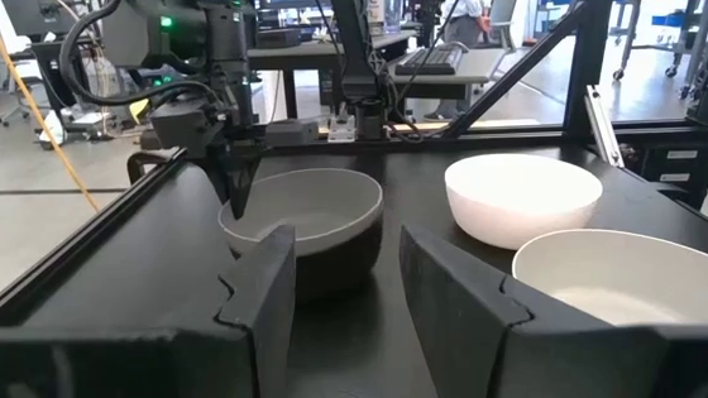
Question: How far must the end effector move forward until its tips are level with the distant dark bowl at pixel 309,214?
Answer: 0.327 m.

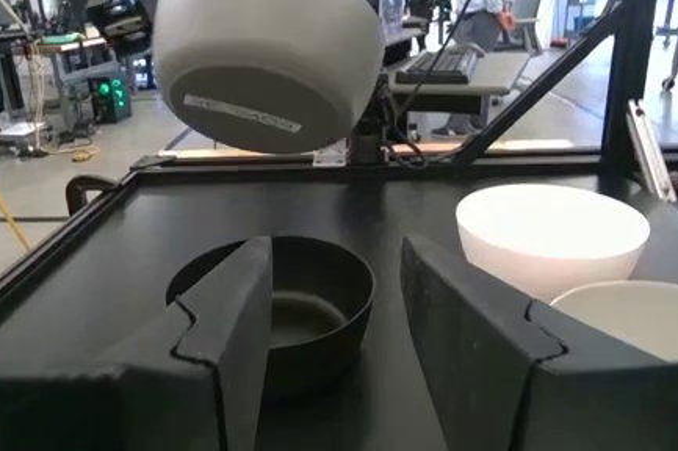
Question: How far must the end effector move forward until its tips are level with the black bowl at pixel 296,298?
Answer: 0.299 m.

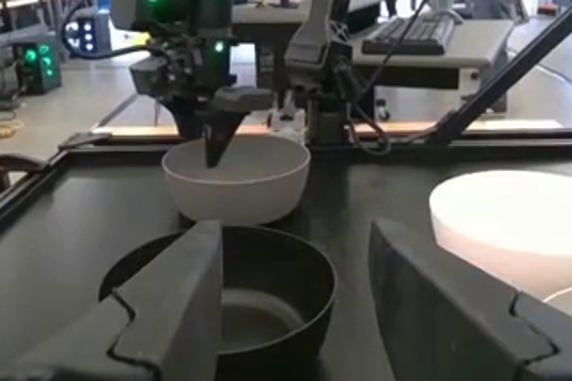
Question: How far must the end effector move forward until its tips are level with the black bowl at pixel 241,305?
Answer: 0.290 m.

